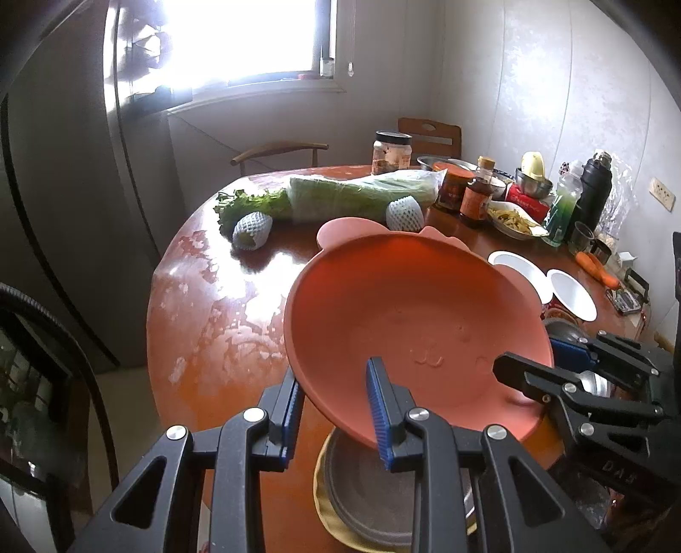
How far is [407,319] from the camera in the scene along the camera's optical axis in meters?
0.152

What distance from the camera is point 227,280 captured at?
338 millimetres

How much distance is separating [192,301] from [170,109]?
1.189 meters

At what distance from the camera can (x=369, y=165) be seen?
744 mm

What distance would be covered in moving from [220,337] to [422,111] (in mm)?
1670

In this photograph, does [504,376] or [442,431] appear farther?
[504,376]

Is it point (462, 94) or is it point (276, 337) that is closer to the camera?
point (276, 337)

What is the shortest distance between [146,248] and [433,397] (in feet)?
2.919

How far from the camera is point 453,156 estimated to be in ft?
4.058

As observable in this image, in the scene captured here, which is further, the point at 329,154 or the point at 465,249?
the point at 329,154

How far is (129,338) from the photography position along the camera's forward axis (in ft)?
2.782

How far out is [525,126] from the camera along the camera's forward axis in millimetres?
769

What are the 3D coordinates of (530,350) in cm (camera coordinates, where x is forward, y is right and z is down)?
(12.6, 11.8, 3.2)

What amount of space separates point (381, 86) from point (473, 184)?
1.143m

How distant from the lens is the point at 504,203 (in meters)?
0.542

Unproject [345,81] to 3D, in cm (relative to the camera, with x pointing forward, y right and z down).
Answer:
(101.7, 4.0, -113.1)

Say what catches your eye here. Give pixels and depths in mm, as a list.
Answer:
- pink bear-faced plate [404, 323]: 151 mm
- round wooden table [212, 319]: 288 mm

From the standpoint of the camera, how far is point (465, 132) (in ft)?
3.732
